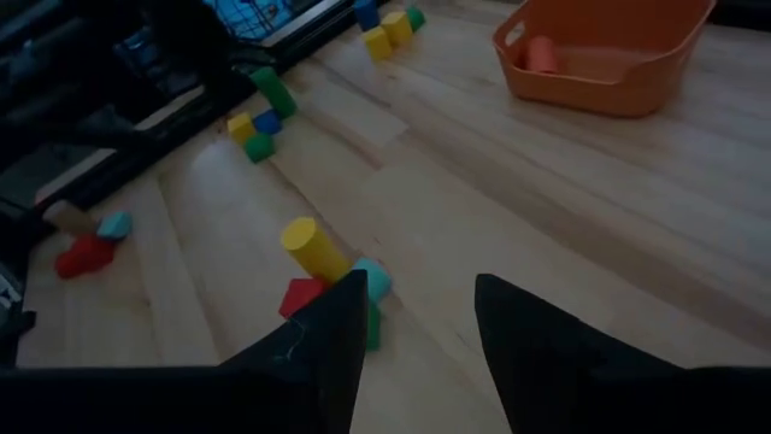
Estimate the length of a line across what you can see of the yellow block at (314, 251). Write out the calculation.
True size ≈ 2.8 cm
Edge pixels: (301, 264), (328, 238)
Size in pixels = √((328 − 301)² + (264 − 238)²) = 37 px
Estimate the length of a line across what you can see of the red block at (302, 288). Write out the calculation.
True size ≈ 3.4 cm
Edge pixels: (280, 306), (317, 278)
Size in pixels = √((317 − 280)² + (306 − 278)²) = 46 px
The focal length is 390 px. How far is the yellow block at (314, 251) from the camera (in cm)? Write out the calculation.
Distance = focal length × true size / size in pixels = 390 × 2.8 / 37 = 29.5 cm
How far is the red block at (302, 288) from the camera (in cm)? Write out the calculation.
Distance = focal length × true size / size in pixels = 390 × 3.4 / 46 = 28.8 cm
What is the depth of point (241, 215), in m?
0.430
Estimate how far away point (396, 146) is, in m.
0.411
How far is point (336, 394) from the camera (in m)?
0.071
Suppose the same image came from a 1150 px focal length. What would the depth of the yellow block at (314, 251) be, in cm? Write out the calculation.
Distance = focal length × true size / size in pixels = 1150 × 2.8 / 37 = 87.0 cm
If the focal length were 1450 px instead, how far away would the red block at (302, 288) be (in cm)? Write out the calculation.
Distance = focal length × true size / size in pixels = 1450 × 3.4 / 46 = 107.2 cm
